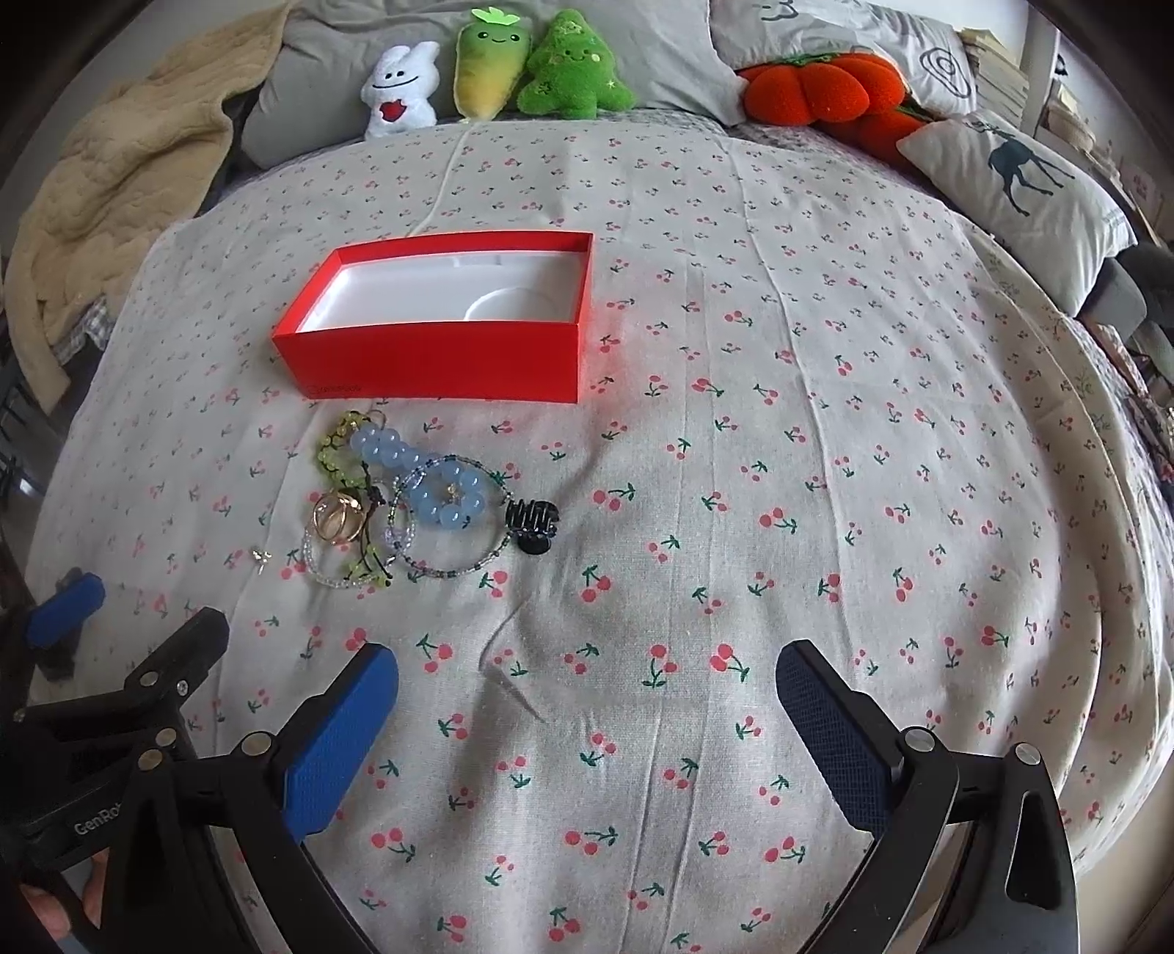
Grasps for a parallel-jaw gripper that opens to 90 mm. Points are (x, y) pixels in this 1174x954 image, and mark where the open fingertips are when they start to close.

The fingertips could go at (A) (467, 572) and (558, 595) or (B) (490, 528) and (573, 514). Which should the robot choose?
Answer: B

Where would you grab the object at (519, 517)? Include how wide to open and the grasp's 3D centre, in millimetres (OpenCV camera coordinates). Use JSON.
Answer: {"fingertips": [[470, 534], [594, 510]], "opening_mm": 57, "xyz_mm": [-26, 2, 201]}

